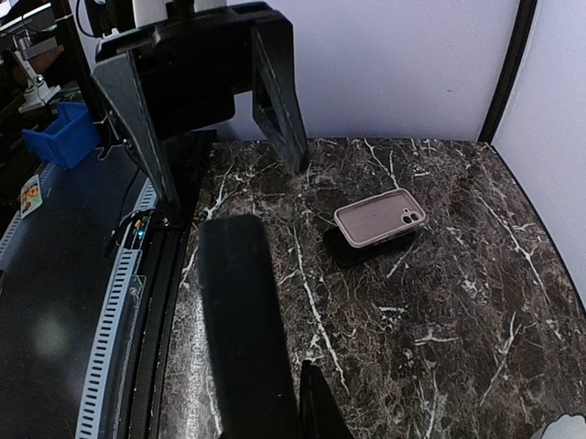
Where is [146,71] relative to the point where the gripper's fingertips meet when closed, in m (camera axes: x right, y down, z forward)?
(-0.071, -0.128, 0.045)

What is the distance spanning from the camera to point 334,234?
0.502 m

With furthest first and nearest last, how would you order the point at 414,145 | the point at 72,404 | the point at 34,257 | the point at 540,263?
the point at 414,145, the point at 34,257, the point at 540,263, the point at 72,404

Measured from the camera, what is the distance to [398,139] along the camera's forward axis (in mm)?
689

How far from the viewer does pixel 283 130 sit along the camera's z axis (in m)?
0.137

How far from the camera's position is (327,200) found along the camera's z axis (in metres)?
0.566

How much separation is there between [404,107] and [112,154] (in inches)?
28.74

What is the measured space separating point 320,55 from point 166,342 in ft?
1.996

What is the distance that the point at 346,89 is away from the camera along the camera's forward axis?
2.159ft

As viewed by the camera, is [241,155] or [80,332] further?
[241,155]

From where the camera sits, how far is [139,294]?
0.446 m

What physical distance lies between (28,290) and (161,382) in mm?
338

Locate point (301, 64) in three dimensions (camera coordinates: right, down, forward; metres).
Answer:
(0.036, -0.332, 0.613)

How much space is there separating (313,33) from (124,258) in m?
0.561

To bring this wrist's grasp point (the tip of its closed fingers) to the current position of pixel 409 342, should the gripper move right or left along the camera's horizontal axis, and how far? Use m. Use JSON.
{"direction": "right", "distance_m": 0.171}

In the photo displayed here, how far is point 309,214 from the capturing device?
546mm

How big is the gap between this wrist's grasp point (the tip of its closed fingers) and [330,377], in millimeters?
315

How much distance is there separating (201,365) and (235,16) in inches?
15.37

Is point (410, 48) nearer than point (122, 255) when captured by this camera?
No

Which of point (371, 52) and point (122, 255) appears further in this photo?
point (371, 52)

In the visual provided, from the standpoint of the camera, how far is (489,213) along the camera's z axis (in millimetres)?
531

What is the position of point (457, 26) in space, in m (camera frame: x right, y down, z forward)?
(0.377, -0.424, 0.523)

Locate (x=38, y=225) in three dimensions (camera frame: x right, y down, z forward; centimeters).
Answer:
(-54.5, 1.1, 54.9)

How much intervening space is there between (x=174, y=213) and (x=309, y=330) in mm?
317

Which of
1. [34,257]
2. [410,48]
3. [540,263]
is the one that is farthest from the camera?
[410,48]

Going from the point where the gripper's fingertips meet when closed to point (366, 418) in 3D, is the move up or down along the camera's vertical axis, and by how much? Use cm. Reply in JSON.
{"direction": "down", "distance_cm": 19.2}

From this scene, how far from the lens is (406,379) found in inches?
13.88
